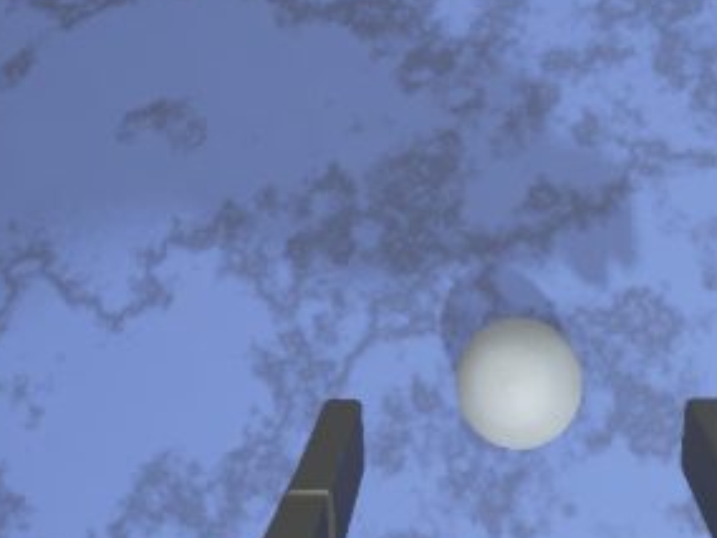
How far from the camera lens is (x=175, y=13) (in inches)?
12.91

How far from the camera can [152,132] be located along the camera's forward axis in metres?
0.33

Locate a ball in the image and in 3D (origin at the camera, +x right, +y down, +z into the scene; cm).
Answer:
(518, 382), at (5.3, 3.6, 21.3)

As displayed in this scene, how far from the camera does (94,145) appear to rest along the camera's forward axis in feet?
1.10

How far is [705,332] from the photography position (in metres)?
0.23

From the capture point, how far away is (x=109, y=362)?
31.9cm

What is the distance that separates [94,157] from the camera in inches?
13.14

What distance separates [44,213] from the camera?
0.34 metres

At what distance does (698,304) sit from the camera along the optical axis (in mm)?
235
